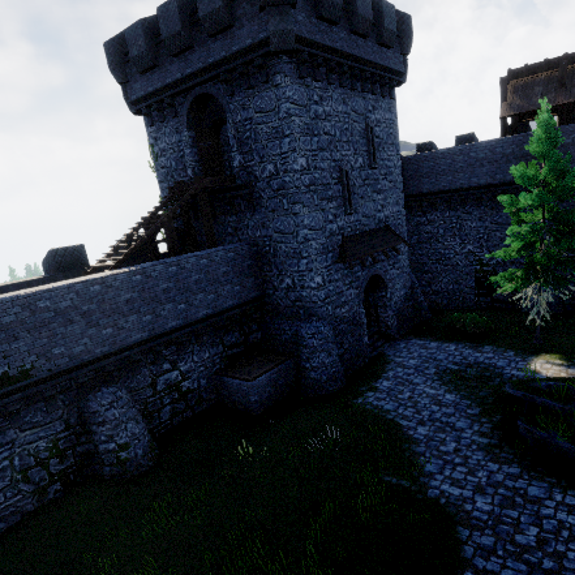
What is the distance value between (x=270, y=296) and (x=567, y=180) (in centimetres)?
1366

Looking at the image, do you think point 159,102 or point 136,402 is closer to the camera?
point 136,402

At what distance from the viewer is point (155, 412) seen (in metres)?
16.5

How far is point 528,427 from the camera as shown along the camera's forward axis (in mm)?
11570

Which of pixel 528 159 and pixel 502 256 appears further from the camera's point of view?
pixel 528 159

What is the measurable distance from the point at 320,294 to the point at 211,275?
4739 millimetres

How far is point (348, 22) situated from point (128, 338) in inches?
642

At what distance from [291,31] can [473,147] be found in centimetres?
1454

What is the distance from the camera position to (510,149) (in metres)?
24.0

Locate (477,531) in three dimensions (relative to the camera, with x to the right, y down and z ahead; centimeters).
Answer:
(448, 574, 912)

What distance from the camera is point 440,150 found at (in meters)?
26.6

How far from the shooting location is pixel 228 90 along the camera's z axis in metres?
18.6

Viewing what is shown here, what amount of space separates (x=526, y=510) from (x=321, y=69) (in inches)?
699

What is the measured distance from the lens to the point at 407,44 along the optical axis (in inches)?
902

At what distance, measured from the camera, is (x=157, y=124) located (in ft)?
73.5

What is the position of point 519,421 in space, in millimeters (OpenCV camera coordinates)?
(7078, 4101, 11961)

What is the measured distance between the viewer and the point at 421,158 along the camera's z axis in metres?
27.5

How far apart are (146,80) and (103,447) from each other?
55.4ft

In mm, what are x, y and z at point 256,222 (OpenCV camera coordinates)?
(-1378, -2938, 19632)

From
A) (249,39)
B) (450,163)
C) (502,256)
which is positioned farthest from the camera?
(450,163)

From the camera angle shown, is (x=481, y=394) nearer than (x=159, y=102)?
Yes

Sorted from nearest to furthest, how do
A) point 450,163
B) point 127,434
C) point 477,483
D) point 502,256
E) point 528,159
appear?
point 477,483, point 127,434, point 502,256, point 528,159, point 450,163

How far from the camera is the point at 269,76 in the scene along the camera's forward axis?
56.6 feet
